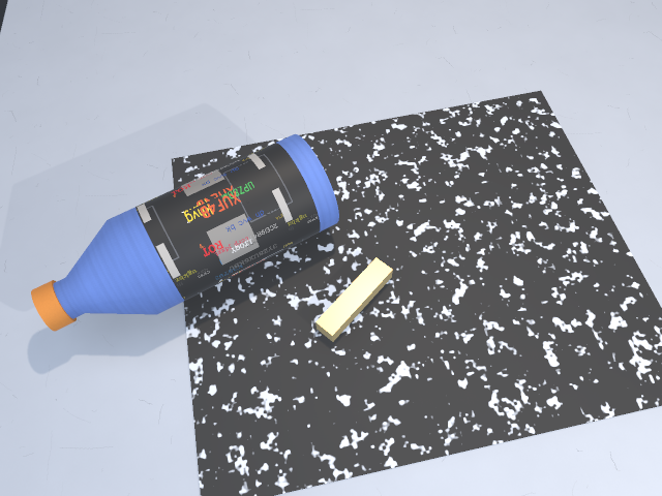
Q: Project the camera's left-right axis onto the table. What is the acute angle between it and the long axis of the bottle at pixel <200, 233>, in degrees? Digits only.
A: 30
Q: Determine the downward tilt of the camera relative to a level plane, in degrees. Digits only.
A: 60
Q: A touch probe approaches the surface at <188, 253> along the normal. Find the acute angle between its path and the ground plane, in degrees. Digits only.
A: 44
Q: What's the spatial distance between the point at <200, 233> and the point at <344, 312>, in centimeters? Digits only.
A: 11
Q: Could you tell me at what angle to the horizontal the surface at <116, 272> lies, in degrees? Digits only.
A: 42
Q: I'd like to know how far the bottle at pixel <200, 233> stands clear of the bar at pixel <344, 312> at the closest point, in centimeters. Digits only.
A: 4
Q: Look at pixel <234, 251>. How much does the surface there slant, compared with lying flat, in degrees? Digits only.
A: 67
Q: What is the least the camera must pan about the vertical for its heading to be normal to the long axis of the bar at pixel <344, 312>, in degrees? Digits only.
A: 49
